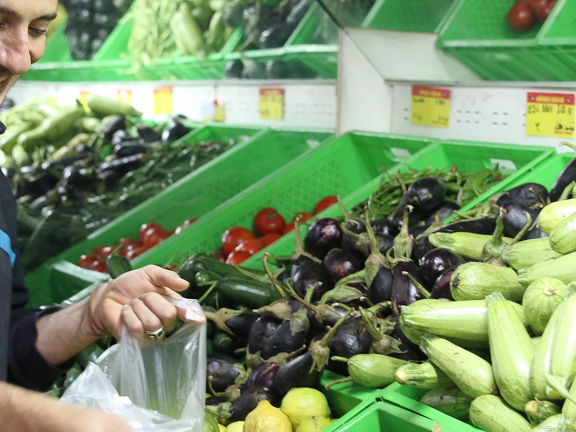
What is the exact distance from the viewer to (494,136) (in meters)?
3.37

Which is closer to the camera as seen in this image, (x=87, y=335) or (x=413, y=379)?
(x=87, y=335)

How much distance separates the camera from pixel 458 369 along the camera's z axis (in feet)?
6.30

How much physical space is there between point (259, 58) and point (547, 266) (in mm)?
2520

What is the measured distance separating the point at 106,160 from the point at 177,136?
40 centimetres

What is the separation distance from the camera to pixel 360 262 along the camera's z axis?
8.85ft

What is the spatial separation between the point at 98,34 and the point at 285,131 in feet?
6.64

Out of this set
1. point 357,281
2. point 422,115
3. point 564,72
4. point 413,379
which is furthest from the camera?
point 422,115

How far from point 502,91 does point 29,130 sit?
126 inches

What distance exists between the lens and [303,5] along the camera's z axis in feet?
12.6

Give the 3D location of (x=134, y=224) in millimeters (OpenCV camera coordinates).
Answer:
(-666, 39, 4008)

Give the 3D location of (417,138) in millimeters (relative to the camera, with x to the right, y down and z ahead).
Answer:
(460, -279, 3420)

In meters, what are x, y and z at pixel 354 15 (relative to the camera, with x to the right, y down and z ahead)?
(0.25, -0.76, 3.60)

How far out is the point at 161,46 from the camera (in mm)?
5004

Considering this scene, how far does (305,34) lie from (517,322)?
2.28 metres

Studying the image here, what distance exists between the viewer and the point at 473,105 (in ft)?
11.3

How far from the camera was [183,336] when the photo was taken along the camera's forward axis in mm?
1743

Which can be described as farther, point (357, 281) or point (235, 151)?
point (235, 151)

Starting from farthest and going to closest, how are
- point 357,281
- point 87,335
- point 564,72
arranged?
point 564,72 > point 357,281 > point 87,335

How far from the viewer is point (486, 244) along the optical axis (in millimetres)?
2334

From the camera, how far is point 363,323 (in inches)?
91.0

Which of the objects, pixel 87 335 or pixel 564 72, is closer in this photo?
pixel 87 335

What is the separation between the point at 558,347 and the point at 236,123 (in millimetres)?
3089
